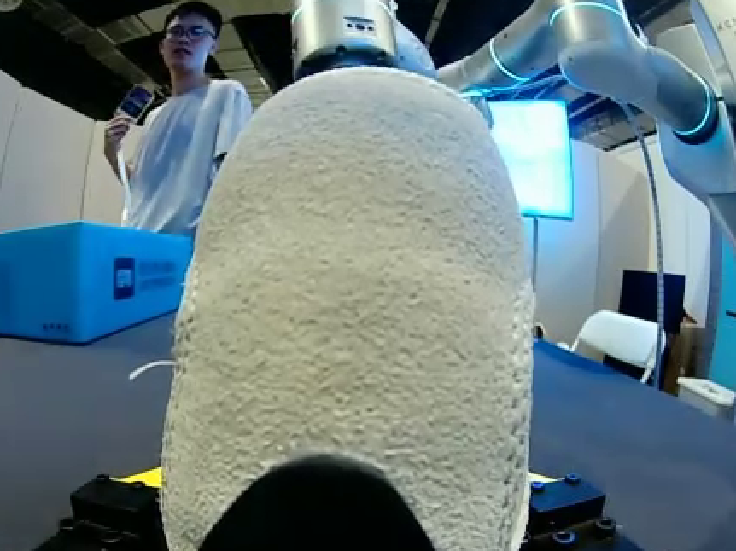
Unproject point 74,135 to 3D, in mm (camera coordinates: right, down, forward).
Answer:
(-1888, -1025, 1671)

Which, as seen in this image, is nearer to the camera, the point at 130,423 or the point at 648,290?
the point at 130,423

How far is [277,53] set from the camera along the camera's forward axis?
3.90 meters

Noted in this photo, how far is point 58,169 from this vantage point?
5.200 ft

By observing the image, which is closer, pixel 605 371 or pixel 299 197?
pixel 299 197

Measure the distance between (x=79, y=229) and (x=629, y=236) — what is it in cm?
303.9

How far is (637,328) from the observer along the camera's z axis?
36.89 inches

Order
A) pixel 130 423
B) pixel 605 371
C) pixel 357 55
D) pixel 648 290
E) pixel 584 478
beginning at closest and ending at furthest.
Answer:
pixel 584 478, pixel 130 423, pixel 357 55, pixel 605 371, pixel 648 290

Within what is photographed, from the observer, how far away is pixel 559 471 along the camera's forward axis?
15.5 cm

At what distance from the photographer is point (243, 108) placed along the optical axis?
0.95 metres

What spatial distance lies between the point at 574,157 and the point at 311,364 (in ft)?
8.92

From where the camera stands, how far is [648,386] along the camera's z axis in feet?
1.00

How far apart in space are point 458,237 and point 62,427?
229 mm

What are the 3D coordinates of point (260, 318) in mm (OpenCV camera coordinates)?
(-15, 6, 49)

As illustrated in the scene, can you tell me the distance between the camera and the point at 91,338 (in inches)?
12.80

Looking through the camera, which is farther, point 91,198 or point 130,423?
point 91,198

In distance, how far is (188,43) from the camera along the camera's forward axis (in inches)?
33.48

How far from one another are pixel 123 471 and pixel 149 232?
45.0cm

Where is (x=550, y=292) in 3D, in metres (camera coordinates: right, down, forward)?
(1.206, 0.079, 2.167)

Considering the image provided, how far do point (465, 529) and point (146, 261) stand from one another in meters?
0.56

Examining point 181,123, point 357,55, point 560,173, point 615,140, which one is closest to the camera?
point 357,55

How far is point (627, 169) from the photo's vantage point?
7.395 feet

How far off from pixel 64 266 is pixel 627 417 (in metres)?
0.58
